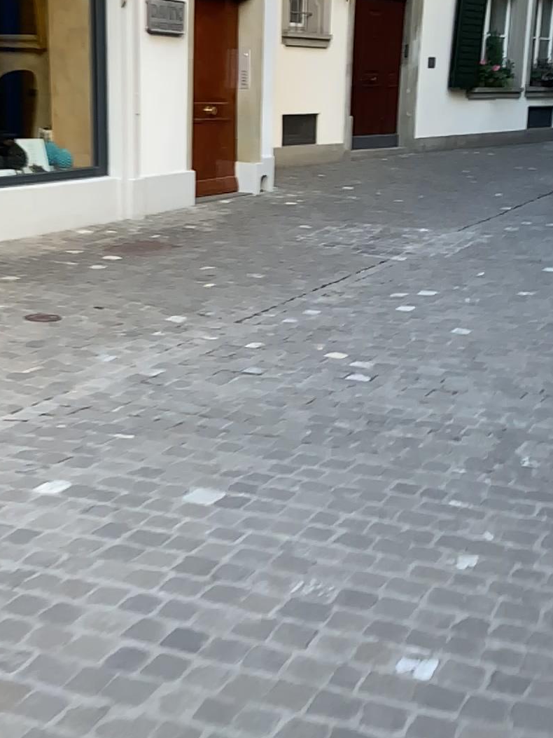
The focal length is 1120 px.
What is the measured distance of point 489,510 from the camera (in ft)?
10.9

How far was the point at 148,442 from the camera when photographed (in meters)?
3.95

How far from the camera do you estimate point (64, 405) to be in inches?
171

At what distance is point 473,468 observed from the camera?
3.68m

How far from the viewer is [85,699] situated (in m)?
2.38

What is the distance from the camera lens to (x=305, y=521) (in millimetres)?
3265

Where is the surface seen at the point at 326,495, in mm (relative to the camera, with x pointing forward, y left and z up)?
(3467, -154, -386)

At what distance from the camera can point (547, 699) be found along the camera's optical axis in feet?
7.68

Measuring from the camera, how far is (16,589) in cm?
286

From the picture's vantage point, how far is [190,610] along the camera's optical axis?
8.99 feet
